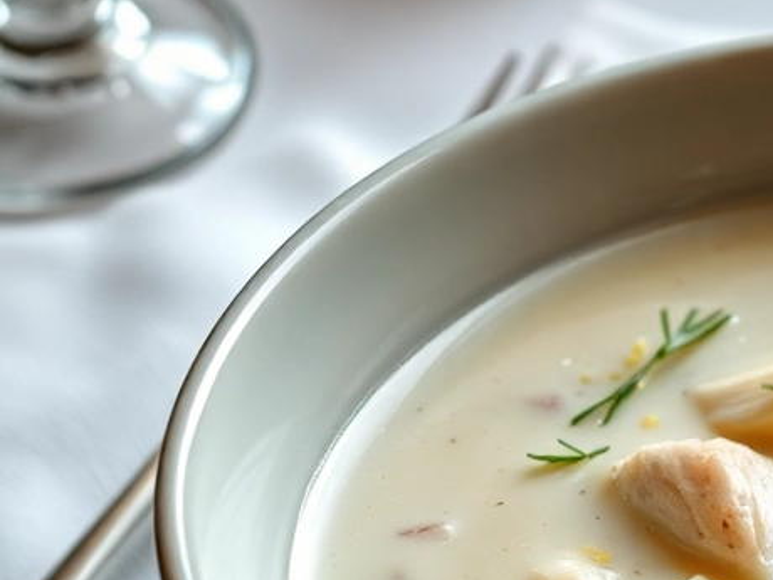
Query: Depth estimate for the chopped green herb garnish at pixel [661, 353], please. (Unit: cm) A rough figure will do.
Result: 56 centimetres
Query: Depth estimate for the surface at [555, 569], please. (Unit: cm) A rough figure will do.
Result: 53 centimetres
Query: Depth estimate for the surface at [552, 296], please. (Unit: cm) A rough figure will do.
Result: 58 centimetres
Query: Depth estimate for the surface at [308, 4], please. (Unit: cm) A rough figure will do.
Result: 71 centimetres
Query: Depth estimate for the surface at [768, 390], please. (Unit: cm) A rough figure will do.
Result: 55 centimetres
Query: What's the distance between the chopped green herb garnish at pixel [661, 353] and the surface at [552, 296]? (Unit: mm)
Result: 25 millimetres
